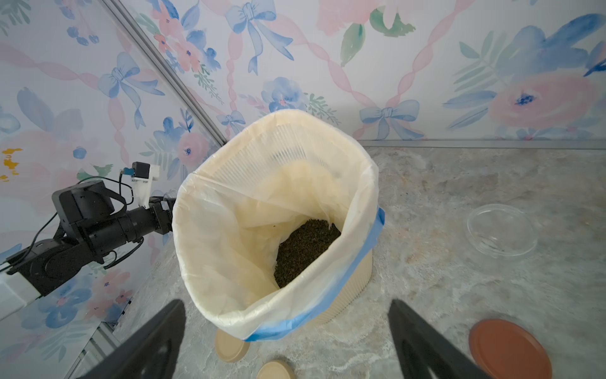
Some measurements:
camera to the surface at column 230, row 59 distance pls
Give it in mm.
625
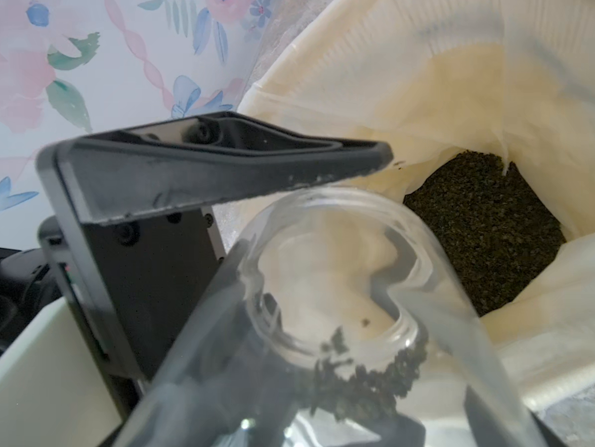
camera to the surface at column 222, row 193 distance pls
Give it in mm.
92
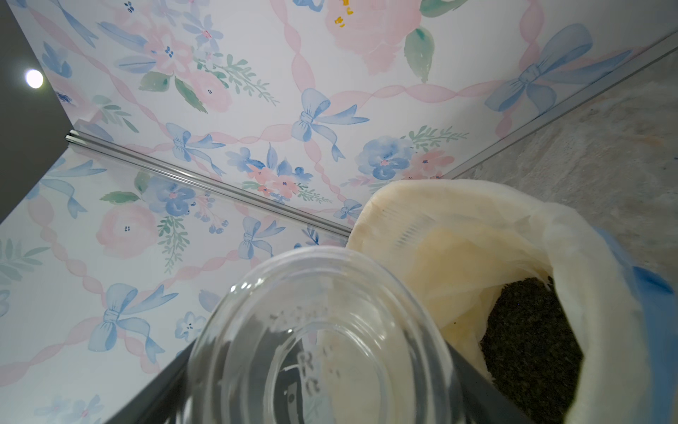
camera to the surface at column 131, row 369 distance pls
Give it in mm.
563
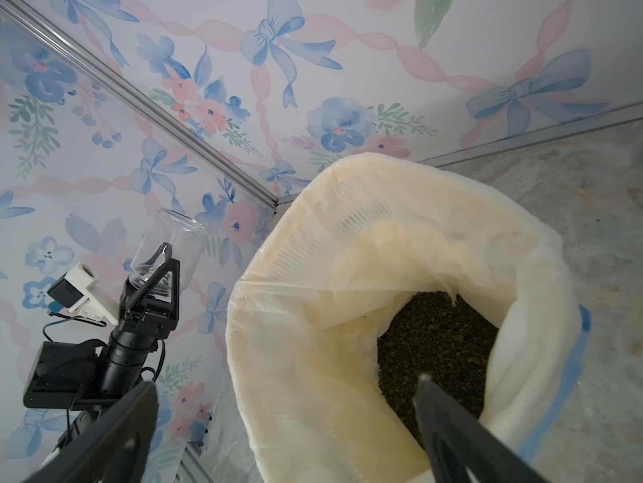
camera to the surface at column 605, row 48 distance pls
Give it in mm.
398
